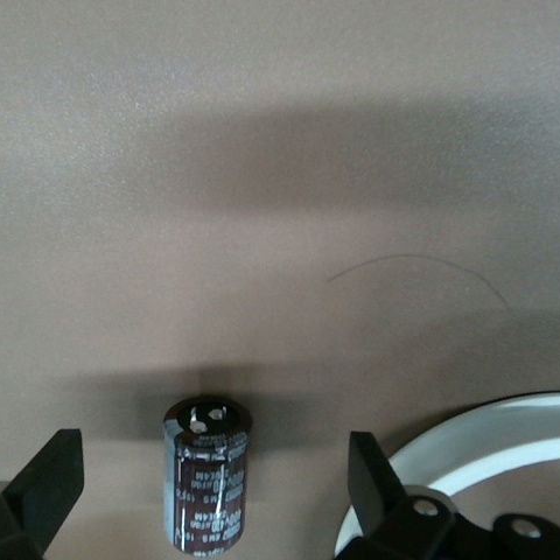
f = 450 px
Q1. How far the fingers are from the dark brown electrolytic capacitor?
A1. 19 mm.

